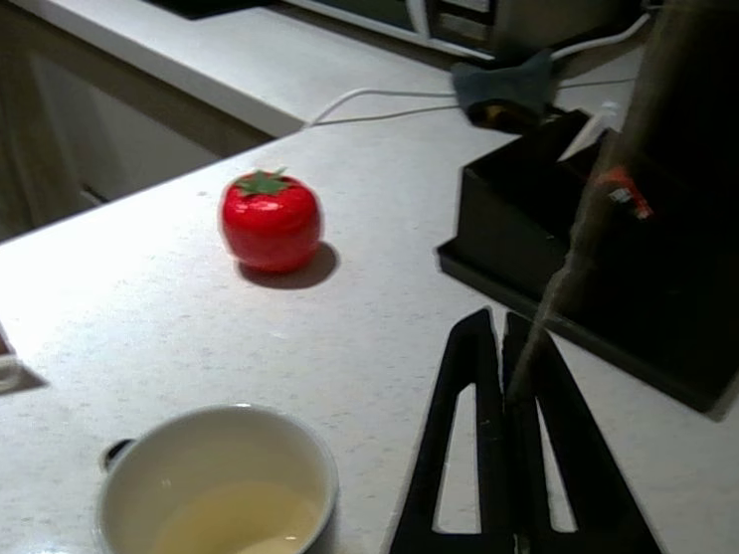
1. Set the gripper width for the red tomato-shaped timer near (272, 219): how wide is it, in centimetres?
7.3 centimetres.
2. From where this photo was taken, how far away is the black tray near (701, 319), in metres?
0.488 metres.
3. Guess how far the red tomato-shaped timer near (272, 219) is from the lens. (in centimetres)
46.8 centimetres.
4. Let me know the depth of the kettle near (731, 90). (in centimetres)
50.7 centimetres.
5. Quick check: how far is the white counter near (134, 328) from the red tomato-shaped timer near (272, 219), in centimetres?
12.4 centimetres.
